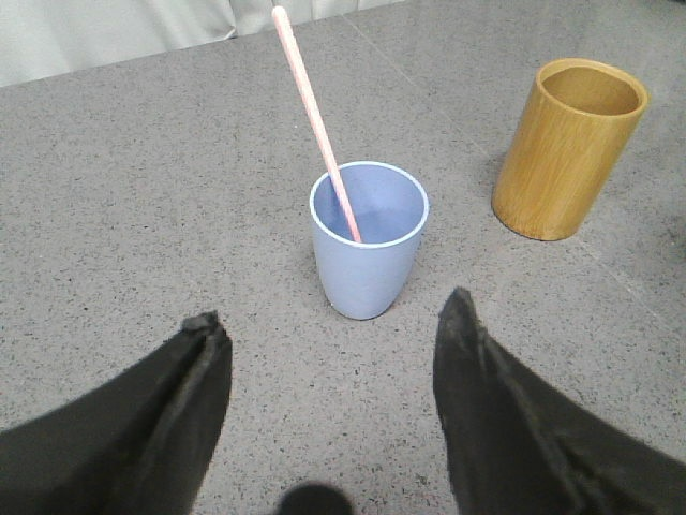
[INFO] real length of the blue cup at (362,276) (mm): 117
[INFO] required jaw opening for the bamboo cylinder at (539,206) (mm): 75
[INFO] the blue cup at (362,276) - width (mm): 69
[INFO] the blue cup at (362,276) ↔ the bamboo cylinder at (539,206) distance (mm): 184
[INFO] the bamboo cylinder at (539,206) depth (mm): 438
